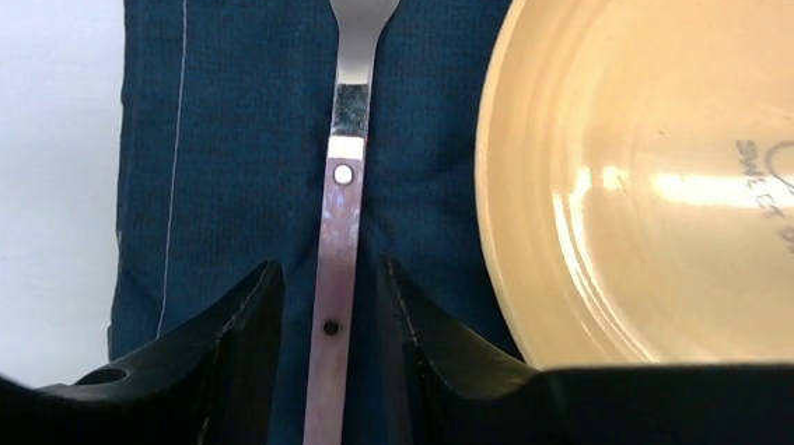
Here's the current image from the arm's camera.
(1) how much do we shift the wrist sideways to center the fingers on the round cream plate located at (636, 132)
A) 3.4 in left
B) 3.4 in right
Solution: B
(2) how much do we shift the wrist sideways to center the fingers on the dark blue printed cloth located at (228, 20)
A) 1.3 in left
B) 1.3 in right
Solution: A
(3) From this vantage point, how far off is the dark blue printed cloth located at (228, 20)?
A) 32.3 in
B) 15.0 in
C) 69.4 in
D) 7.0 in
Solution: D
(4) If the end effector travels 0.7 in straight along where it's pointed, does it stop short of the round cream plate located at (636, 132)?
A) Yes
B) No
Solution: A
